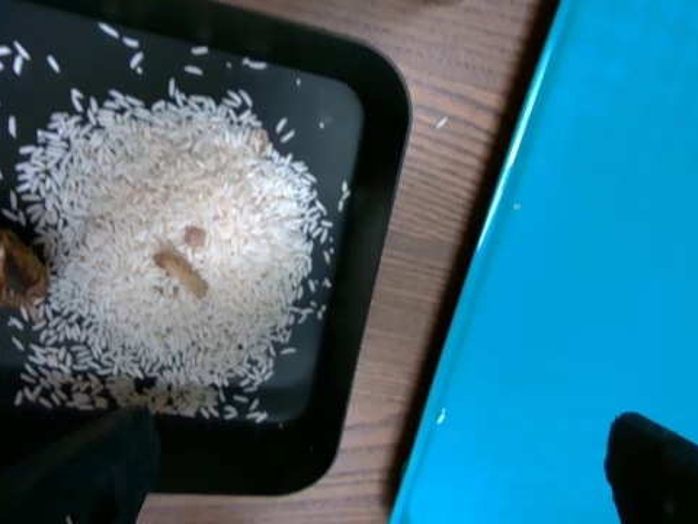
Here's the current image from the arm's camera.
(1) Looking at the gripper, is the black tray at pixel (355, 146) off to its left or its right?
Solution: left
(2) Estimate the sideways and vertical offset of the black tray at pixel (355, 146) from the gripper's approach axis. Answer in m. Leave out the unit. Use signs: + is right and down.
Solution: -0.012, -0.027
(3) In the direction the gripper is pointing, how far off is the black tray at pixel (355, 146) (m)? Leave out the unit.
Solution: 0.140
